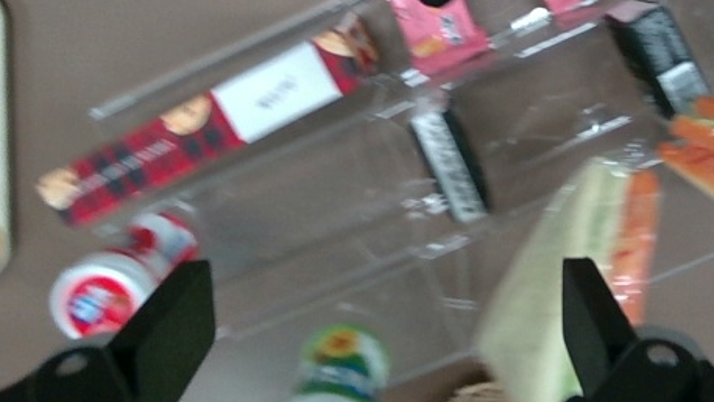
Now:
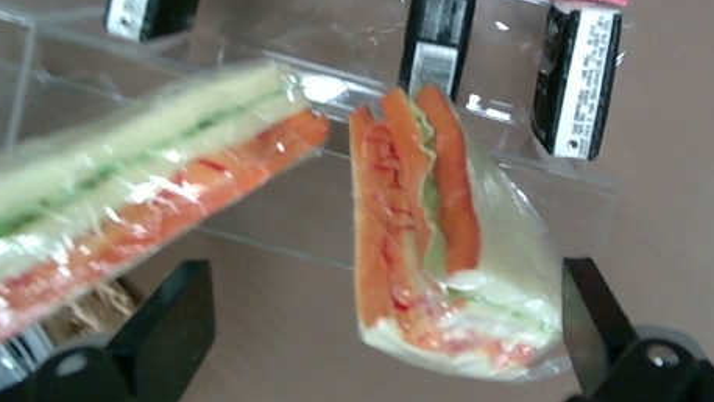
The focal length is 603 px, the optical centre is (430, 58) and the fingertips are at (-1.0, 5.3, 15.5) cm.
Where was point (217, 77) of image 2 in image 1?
[577, 198]
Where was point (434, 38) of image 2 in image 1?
[668, 65]
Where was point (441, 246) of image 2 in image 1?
out of view
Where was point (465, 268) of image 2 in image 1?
out of view
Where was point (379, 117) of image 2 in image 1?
[683, 143]
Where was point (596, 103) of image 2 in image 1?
out of view
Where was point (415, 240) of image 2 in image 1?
out of view
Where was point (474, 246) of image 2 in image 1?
out of view
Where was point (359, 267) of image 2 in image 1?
out of view
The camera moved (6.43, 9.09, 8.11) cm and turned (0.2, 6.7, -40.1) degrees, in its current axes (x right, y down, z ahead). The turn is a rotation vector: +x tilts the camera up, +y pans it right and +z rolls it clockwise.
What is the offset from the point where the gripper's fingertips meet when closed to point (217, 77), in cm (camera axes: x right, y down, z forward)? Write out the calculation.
Same point in image 1: (577, 198)
Lens distortion: small
Corrected for the turn = (577, 198) rotated by (-0.2, -6.7, 40.1) degrees = (387, 236)
Shift in x = 387 - 217 = 170 px
Pixels from centre = 387 - 430 = -43 px
Depth = (focal length × move right - pixels from centre × move ahead) / shift = (603 × 6.43 - (-43) × 8.11) / 170 = (3877.29 - (-348.73)) / 170 = 4226.02 / 170 = 24.9 cm
Right of the camera = (x - centre x) × depth / focal length = (217 - 430) × 24.9 / 603 = -8.8 cm
Down from the camera = (y - centre y) × depth / focal length = (77 - 58) × 24.9 / 603 = 0.8 cm
From the fingertips = (right, down, depth) - fingertips = (-8.8, 0.8, 24.9) - (-1.0, 5.3, 15.5) = (-7.8, -4.5, 9.4) cm
Between the fingers? no
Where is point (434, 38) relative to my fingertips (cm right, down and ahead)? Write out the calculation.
Same point in image 1: (668, 65)
Lens distortion: small
Corrected for the turn = (668, 65) rotated by (-0.2, -6.7, 40.1) degrees = (537, 190)
Shift in y = 190 - 38 = 152 px
Pixels from centre = 190 - 58 = 132 px
Depth = (focal length × move down - pixels from centre × move ahead) / shift = (603 × 9.09 - 132 × 8.11) / 152 = (5481.27 - 1070.52) / 152 = 4410.75 / 152 = 29.0 cm
Right of the camera = (x - centre x) × depth / focal length = (434 - 430) × 29.0 / 603 = 0.2 cm
Down from the camera = (y - centre y) × depth / focal length = (38 - 58) × 29.0 / 603 = -1.0 cm
From the fingertips = (right, down, depth) - fingertips = (0.2, -1.0, 29.0) - (-1.0, 5.3, 15.5) = (1.2, -6.3, 13.5) cm
Between the fingers? no
